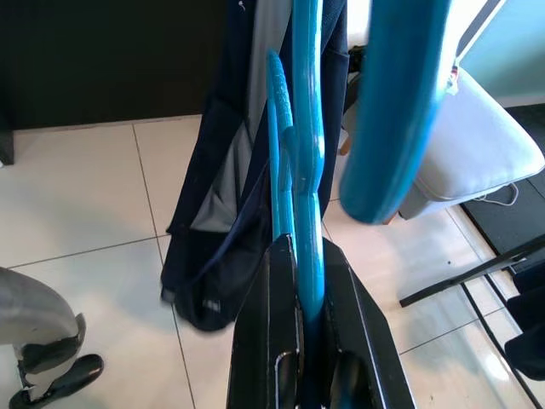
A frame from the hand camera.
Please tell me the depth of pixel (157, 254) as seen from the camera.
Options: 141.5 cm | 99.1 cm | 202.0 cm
99.1 cm
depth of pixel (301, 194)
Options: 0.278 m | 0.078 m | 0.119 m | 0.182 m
0.078 m
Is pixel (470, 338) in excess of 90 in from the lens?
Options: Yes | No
No
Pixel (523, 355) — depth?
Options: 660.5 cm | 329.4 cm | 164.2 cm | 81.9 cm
81.9 cm
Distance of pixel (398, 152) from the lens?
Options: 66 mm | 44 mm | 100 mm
66 mm
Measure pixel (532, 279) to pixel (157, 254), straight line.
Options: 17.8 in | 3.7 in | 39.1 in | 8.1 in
39.1 in
